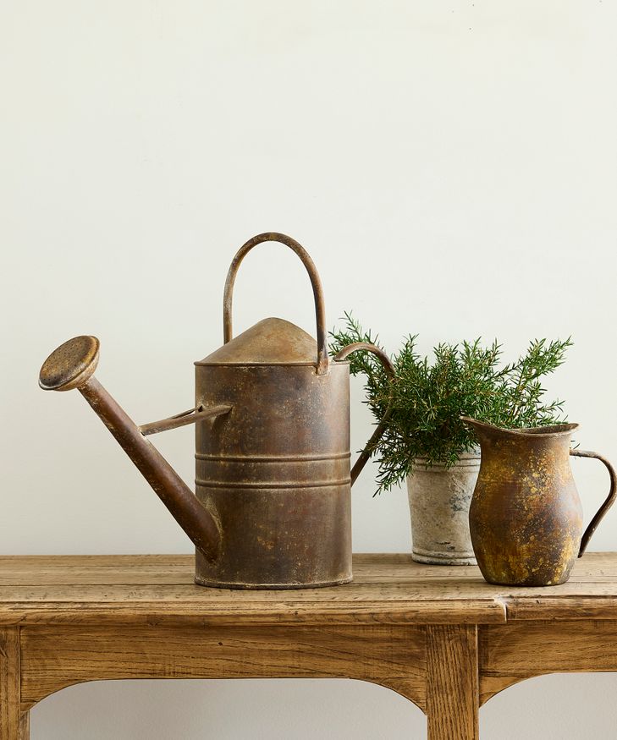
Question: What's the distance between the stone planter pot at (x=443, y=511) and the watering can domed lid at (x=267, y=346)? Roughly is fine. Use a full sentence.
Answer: The straight-line distance between the stone planter pot at (x=443, y=511) and the watering can domed lid at (x=267, y=346) is 1 ft.

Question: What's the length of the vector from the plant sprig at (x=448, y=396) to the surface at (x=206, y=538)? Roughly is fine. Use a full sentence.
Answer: Between the plant sprig at (x=448, y=396) and the surface at (x=206, y=538), the distance is 1 ft.

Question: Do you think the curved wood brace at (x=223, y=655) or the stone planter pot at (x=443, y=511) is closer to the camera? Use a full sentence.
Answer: Looking at the curved wood brace at (x=223, y=655) and the stone planter pot at (x=443, y=511), the camera sits closer to the curved wood brace.

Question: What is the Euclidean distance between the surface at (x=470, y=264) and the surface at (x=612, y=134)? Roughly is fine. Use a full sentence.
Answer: The surface at (x=470, y=264) and the surface at (x=612, y=134) sit about 1 ft from each other.

